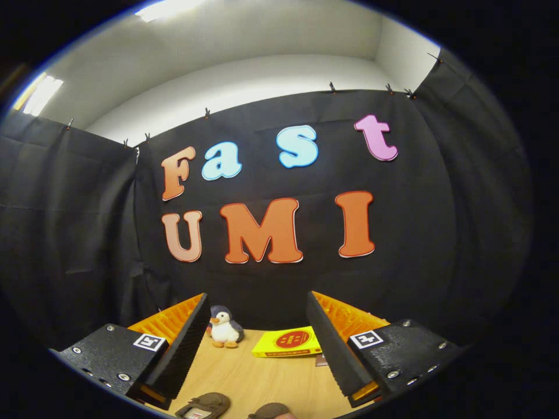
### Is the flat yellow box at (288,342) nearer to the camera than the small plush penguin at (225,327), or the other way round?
The flat yellow box, I think.

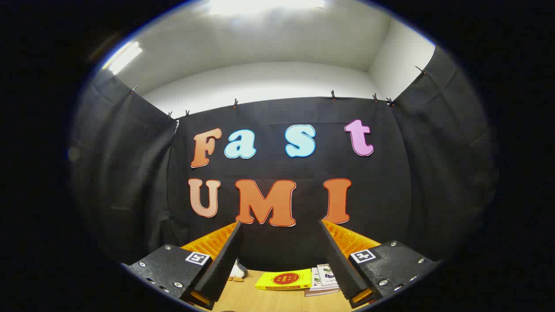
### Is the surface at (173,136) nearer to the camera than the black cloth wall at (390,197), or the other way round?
The black cloth wall at (390,197), I think.

